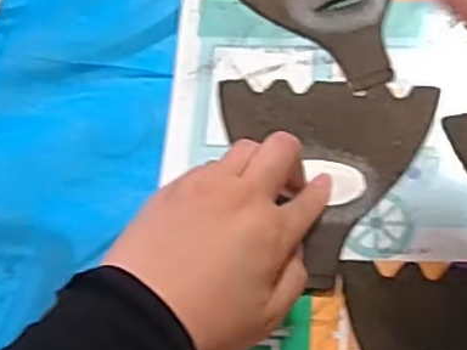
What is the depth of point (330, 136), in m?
0.408
